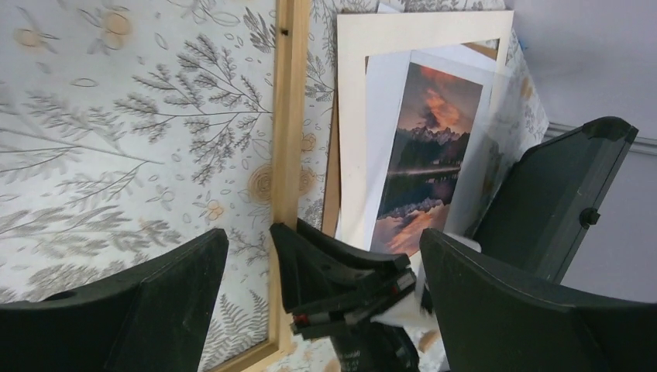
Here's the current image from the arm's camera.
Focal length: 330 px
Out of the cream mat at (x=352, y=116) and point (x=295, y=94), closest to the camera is point (x=295, y=94).
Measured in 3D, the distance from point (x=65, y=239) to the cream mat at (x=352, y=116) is ten inches.
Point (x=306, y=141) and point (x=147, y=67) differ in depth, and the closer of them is point (x=147, y=67).
